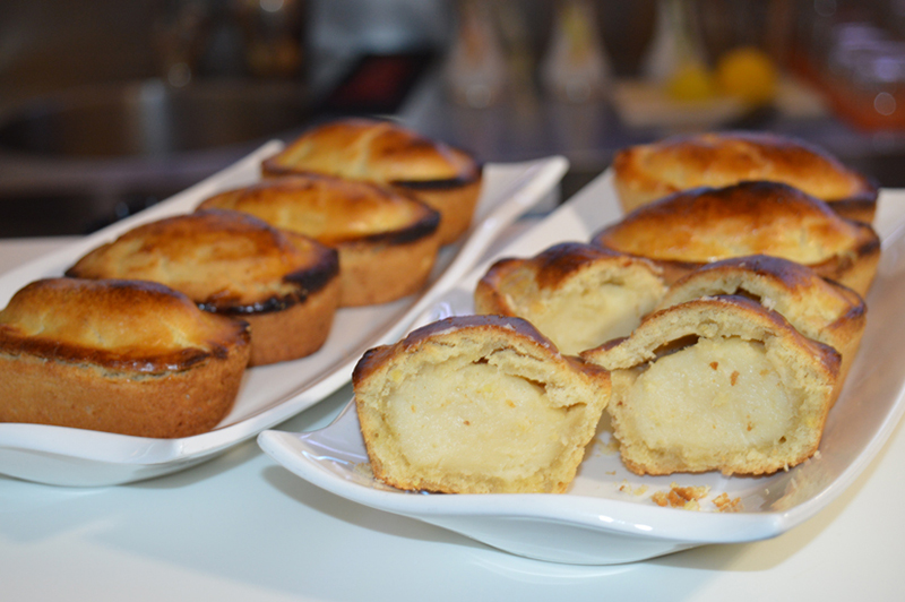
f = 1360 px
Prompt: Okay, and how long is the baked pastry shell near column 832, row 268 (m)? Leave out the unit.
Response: 0.085

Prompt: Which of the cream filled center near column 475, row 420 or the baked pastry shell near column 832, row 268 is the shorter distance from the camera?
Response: cream filled center

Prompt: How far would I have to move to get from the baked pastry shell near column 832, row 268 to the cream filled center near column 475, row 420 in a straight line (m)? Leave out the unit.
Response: 0.131

